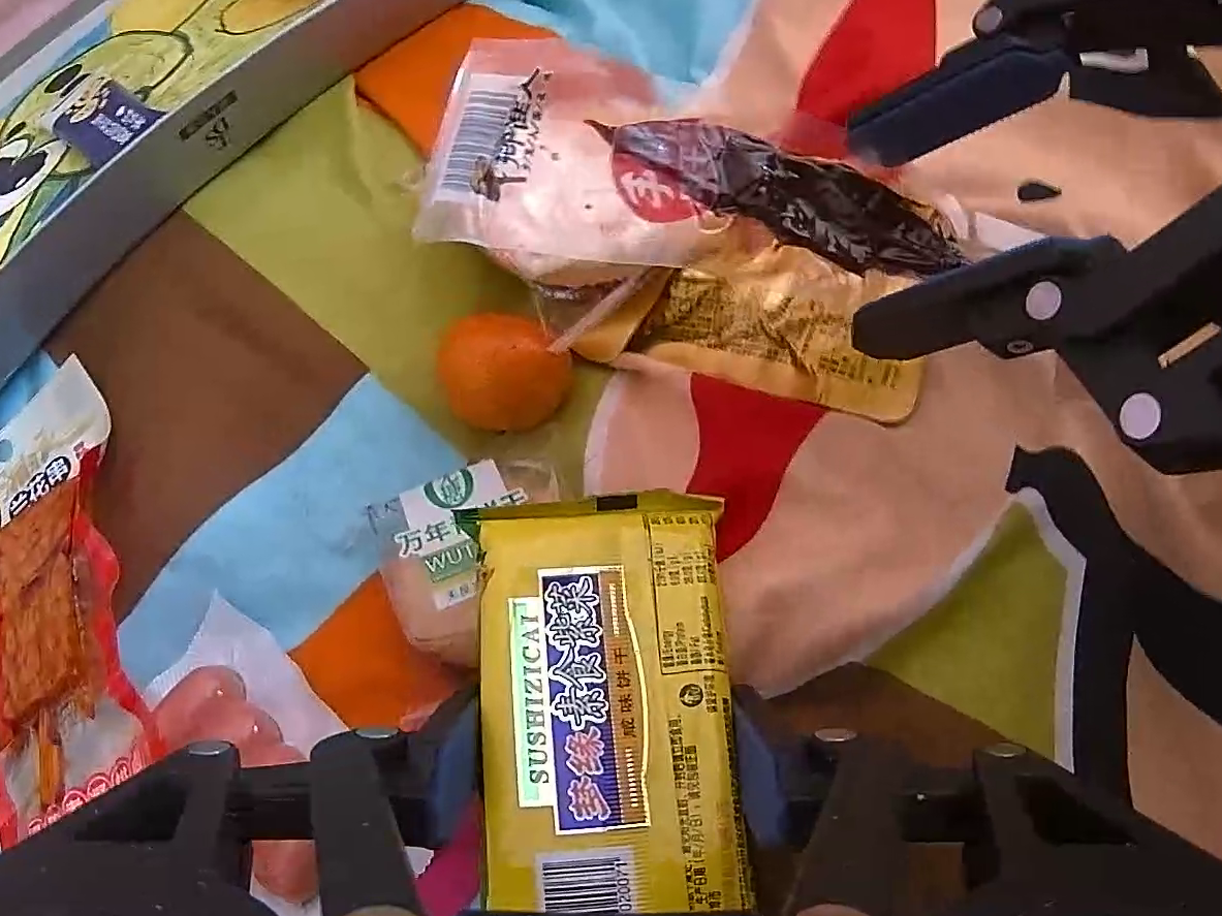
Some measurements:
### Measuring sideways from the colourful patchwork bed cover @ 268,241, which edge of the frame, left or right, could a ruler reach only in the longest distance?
Right

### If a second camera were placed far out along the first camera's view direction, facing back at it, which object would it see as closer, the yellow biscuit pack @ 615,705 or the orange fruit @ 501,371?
The orange fruit

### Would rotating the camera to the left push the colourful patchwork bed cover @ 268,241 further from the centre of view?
No

